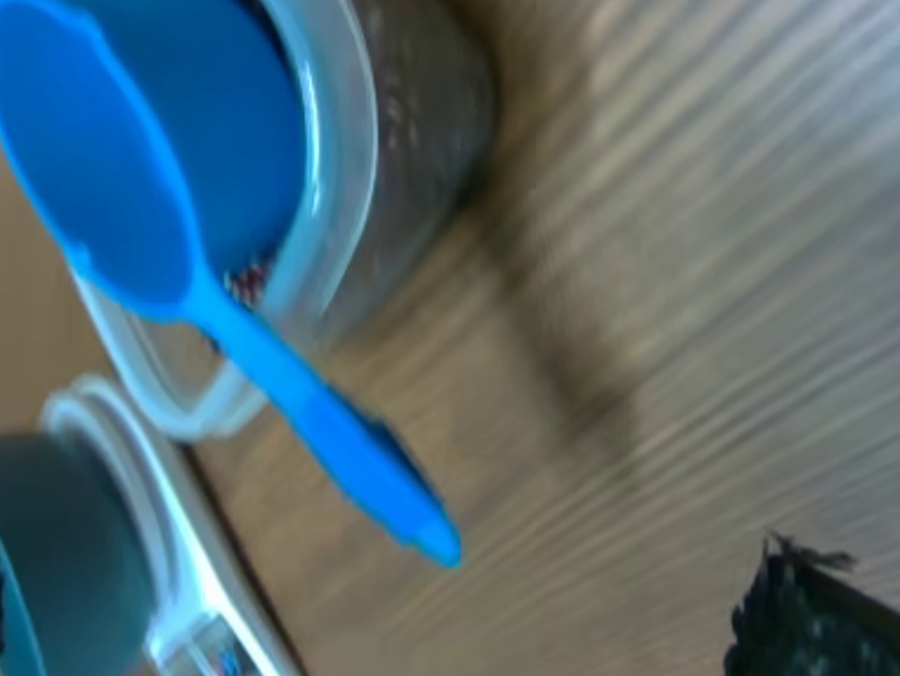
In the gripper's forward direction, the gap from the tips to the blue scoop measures 8.7 cm.
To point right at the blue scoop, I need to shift 4.9 cm left and 5.0 cm up.
